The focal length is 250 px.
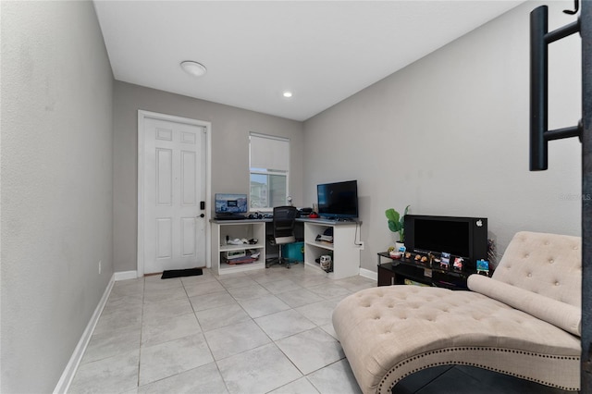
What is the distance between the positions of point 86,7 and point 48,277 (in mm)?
2083

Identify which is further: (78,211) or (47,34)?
(78,211)

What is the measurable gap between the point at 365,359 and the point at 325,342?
0.72m

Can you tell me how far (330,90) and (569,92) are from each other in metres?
2.60

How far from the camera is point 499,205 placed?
2312 mm

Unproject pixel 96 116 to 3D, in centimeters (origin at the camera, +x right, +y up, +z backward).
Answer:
(-190, 76, -243)

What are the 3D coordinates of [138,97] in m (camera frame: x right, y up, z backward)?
(-2.29, 1.44, -3.70)

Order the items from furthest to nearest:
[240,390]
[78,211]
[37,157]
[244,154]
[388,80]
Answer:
1. [244,154]
2. [388,80]
3. [78,211]
4. [240,390]
5. [37,157]

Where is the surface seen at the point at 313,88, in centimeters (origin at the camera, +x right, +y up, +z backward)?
(25, 161, -379)

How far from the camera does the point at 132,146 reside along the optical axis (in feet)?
12.0

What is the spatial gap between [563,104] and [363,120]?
217 centimetres

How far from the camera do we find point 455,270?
2342 millimetres

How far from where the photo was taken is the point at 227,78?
3.48m

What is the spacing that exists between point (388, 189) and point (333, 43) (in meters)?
1.87

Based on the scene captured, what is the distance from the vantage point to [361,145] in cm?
383

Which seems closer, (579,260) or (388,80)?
(579,260)

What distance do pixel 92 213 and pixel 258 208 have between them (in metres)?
2.76

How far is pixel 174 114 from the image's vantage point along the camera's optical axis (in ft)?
12.9

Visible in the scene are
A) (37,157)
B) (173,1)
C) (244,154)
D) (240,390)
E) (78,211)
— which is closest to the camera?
(37,157)

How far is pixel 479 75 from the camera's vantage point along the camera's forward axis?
8.13ft

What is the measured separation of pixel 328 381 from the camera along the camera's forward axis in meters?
1.57

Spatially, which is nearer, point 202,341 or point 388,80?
point 202,341

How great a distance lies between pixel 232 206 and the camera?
13.8 ft
